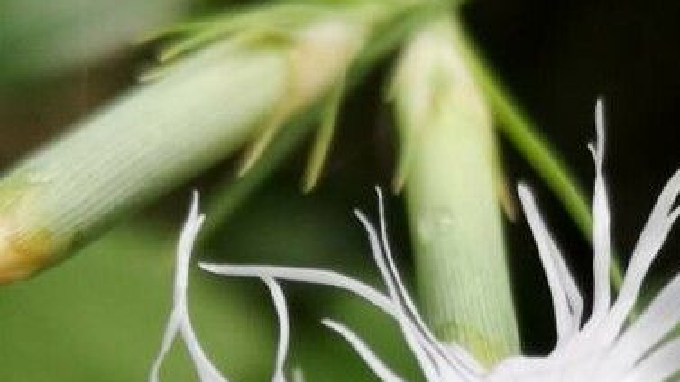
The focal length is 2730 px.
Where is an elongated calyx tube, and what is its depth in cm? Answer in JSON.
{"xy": [453, 195], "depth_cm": 14.8}
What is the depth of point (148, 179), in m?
0.14
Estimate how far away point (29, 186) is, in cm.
13.6
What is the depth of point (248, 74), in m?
0.15
